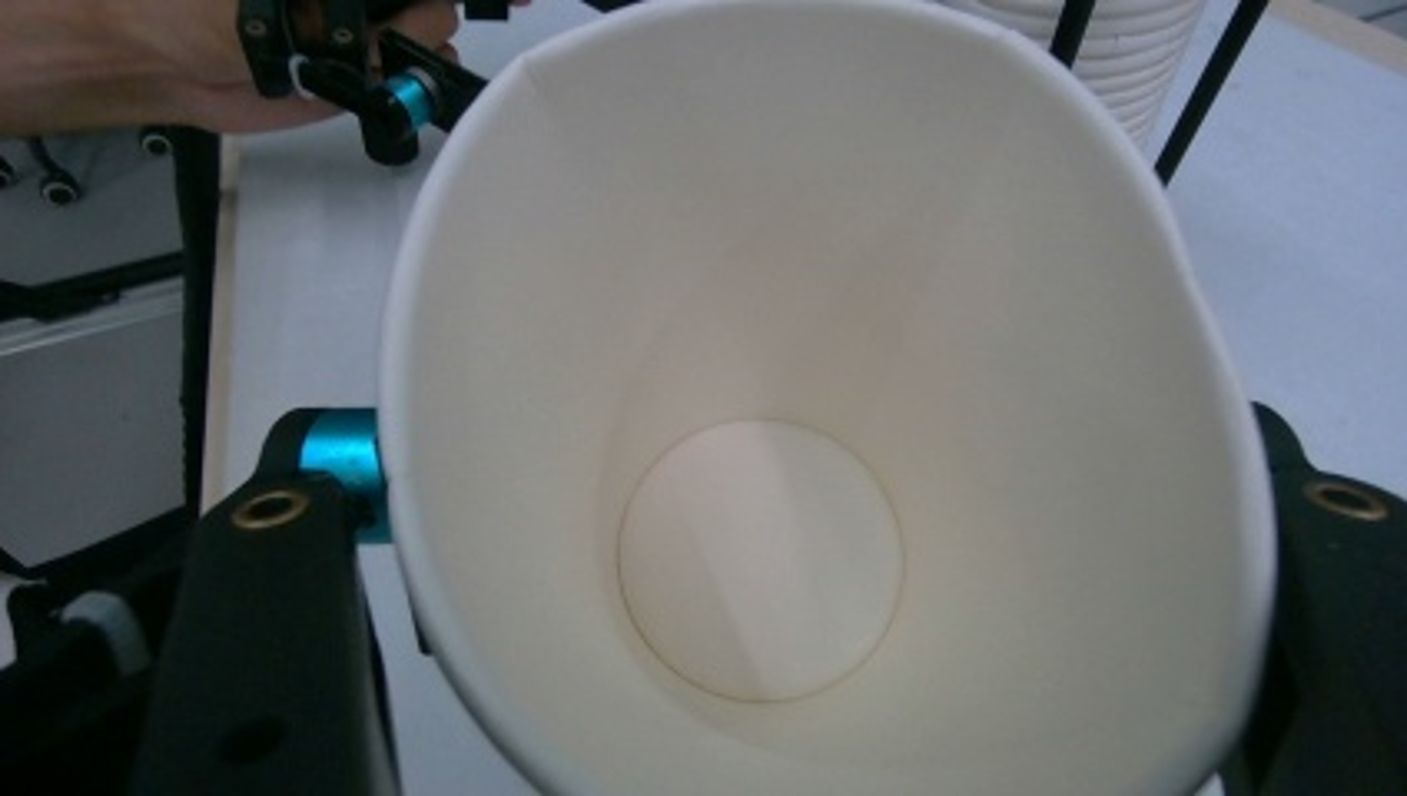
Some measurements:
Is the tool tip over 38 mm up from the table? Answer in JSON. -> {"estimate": true}
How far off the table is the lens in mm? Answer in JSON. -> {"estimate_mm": 185}
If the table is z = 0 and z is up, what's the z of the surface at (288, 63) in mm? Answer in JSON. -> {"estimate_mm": 78}
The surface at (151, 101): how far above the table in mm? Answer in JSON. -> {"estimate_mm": 54}
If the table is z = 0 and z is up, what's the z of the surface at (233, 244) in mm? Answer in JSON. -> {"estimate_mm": 0}
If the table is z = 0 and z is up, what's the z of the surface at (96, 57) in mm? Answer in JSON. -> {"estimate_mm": 73}
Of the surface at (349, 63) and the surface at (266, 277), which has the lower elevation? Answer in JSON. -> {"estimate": "surface at (266, 277)"}
